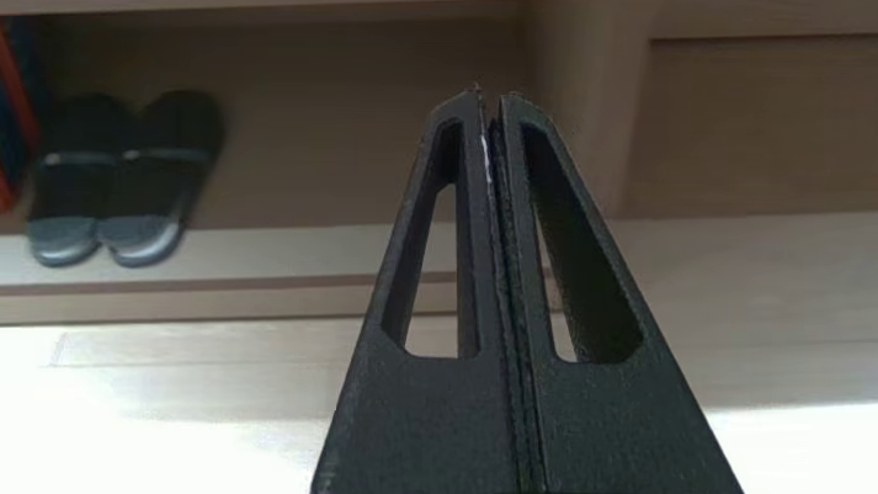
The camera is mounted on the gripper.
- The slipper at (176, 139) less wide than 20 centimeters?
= yes
